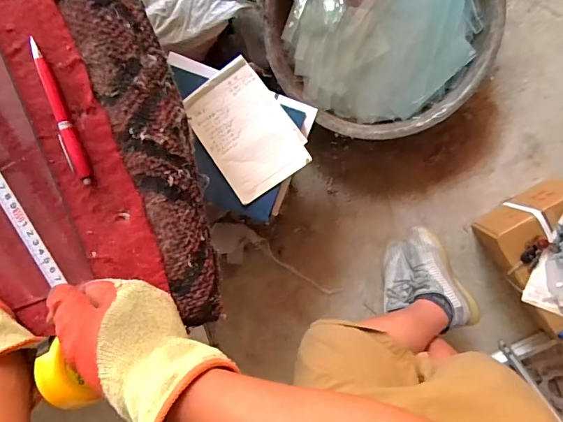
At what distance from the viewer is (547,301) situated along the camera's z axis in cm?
99.4

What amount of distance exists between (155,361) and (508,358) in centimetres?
115.9

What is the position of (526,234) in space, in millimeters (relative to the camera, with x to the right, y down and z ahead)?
(584, 56, 985)

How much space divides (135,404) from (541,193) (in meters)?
1.10

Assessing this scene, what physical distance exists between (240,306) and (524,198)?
2.813 feet

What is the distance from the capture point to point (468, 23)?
102.2cm

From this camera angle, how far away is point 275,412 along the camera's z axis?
0.892 ft

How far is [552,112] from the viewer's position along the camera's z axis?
3.690 ft

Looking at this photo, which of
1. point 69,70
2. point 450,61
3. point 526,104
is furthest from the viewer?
point 526,104

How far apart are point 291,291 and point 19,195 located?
3.107ft

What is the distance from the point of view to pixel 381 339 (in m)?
0.73

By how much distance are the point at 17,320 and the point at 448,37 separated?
105.3 centimetres

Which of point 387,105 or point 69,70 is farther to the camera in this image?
point 387,105

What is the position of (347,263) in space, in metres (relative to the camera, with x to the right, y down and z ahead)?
(0.198, 0.158, 1.241)

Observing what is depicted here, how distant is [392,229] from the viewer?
3.991ft

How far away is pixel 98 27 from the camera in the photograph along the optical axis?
0.39 metres

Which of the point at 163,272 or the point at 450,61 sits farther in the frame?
the point at 450,61

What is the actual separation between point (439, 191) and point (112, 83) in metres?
1.01

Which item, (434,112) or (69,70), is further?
(434,112)

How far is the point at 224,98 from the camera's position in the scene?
878mm

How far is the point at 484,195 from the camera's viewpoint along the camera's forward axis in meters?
1.17

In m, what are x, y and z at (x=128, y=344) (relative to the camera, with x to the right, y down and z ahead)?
(-0.117, 0.102, 0.316)

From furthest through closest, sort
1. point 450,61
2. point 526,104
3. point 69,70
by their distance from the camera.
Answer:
point 526,104
point 450,61
point 69,70
